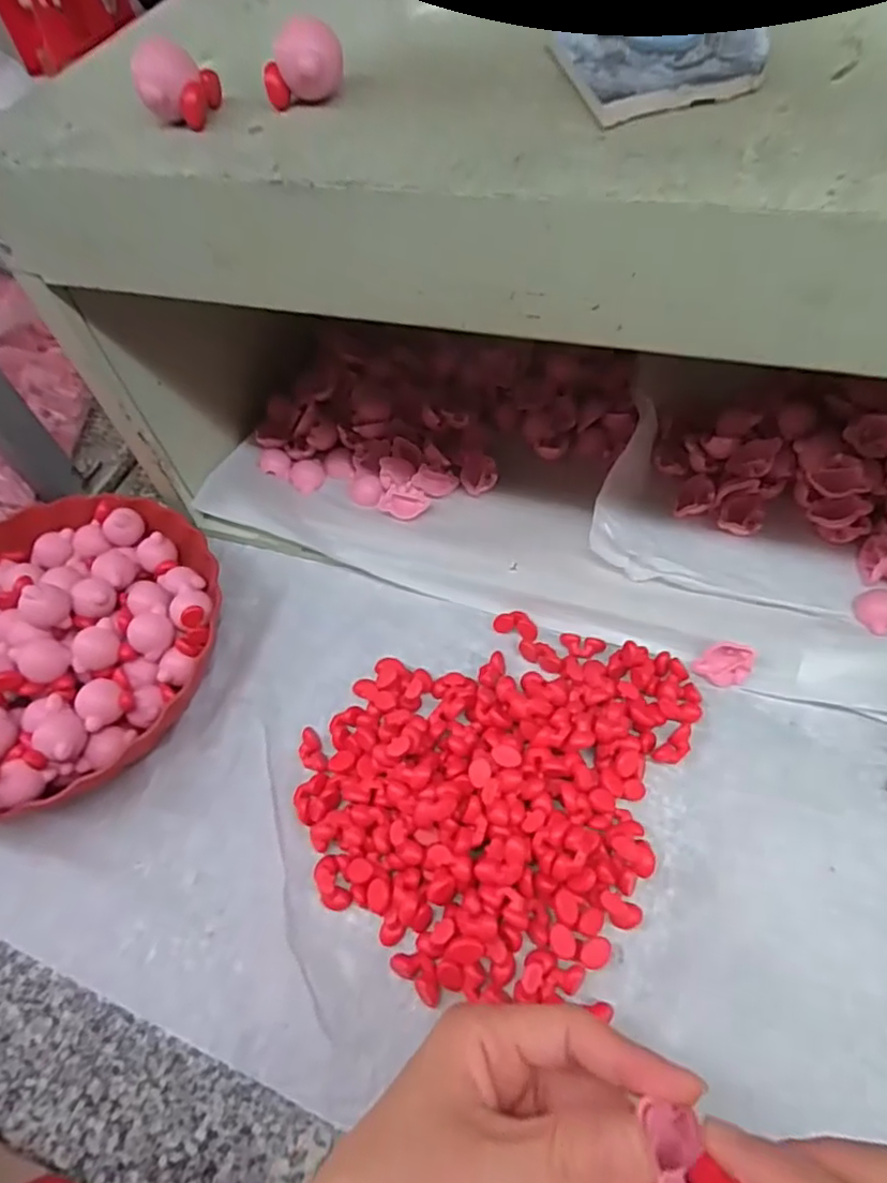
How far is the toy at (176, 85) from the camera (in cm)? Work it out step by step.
Edge pixels: (134, 52), (216, 110)
Real span ≈ 4.5 cm
Span in the image = √((216 - 134)² + (110 - 52)²) = 100 px
Focal length ≈ 660 px
Distance = focal length · real span / span in the image = 660 · 4.5 / 100 = 29.7 cm
